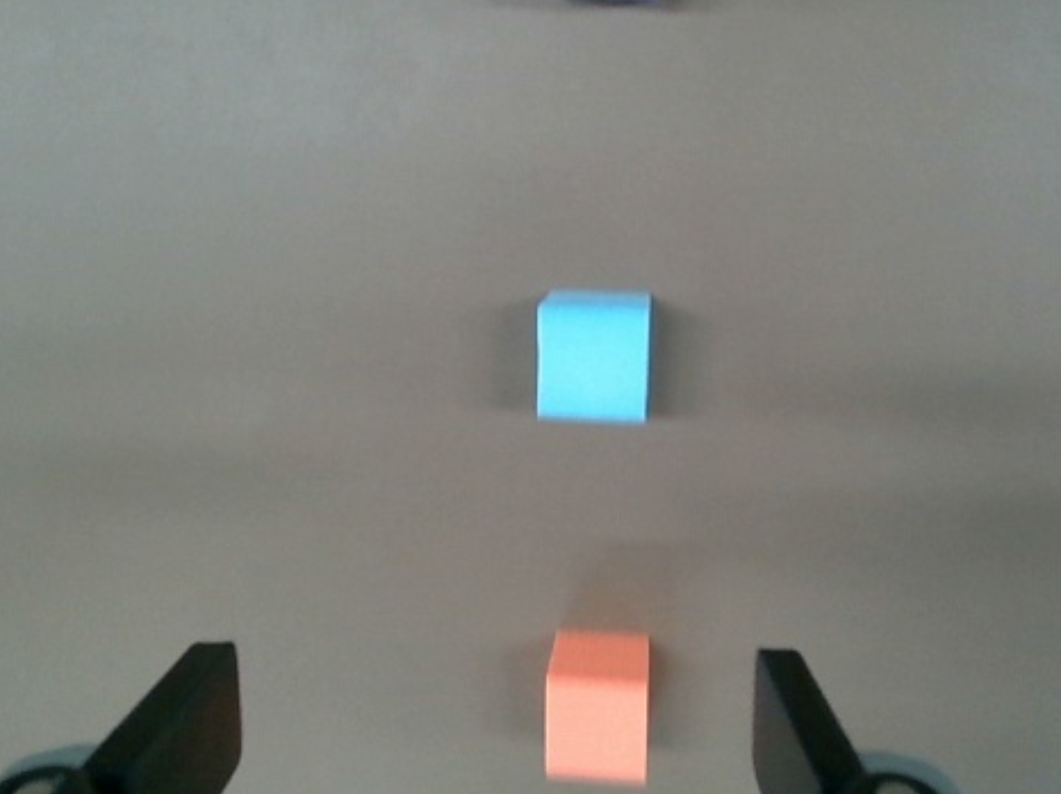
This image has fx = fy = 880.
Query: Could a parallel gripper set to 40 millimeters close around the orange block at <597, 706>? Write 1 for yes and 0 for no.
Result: 0
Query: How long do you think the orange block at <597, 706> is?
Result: About 87 millimeters.
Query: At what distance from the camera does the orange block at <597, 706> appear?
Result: About 514 millimeters.
